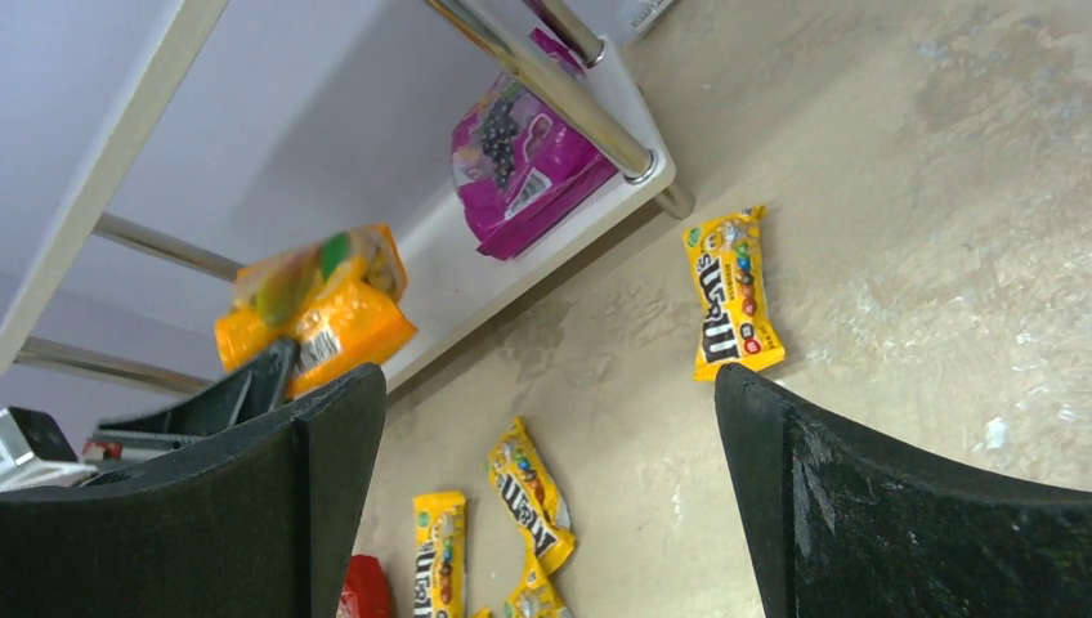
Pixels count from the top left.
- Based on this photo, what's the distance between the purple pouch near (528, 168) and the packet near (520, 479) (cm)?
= 25
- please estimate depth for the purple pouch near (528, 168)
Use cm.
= 44
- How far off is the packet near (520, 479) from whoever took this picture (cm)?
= 45
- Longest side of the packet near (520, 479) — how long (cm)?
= 11
